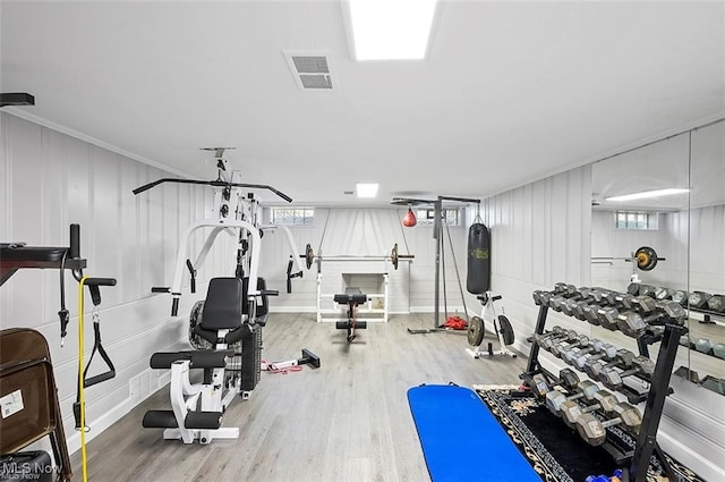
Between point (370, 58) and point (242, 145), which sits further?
point (242, 145)

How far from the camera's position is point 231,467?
2182mm

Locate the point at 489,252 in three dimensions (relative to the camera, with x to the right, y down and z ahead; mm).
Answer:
(2092, 186, 5453)

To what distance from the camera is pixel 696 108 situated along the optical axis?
1882 mm

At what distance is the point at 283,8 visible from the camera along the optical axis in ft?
3.58

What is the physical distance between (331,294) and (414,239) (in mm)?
2035

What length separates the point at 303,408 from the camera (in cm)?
296

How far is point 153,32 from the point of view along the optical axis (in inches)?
47.5

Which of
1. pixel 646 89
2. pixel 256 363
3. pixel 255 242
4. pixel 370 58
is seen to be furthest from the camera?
pixel 256 363

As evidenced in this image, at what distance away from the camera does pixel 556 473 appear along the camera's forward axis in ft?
6.89

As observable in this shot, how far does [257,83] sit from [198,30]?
0.41 metres

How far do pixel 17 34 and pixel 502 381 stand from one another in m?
4.20

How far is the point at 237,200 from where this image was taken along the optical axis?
2.99 m

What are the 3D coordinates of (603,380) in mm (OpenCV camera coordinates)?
(1632, 944, 2252)

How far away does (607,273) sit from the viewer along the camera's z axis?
2924mm

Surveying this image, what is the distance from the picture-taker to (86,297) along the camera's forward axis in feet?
8.30

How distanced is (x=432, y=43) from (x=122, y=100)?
1.65m

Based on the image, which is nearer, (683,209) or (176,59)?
(176,59)

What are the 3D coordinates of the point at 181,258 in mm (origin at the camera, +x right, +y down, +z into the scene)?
(-1310, 123, 2408)

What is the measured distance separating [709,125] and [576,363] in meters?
1.78

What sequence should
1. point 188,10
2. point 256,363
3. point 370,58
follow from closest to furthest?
point 188,10 → point 370,58 → point 256,363

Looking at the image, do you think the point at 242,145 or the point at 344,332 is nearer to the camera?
the point at 242,145

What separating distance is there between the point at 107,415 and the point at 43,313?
3.53 ft
